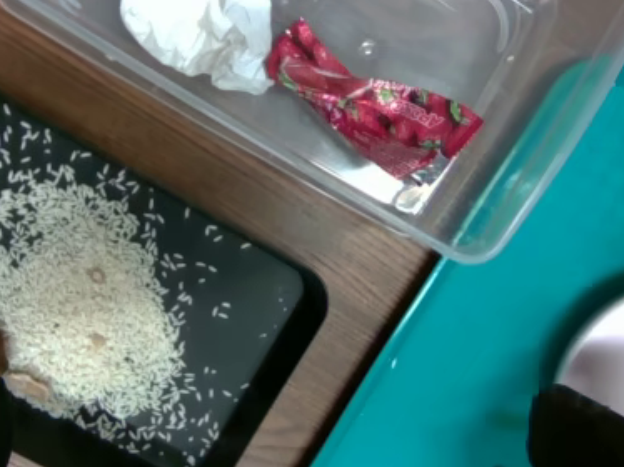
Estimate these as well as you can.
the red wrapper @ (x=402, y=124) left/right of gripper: right
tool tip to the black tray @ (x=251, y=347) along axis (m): 0.218
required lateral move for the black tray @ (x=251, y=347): left
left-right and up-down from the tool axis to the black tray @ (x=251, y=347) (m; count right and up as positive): [-0.016, -0.169]
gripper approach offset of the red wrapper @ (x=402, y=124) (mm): 229
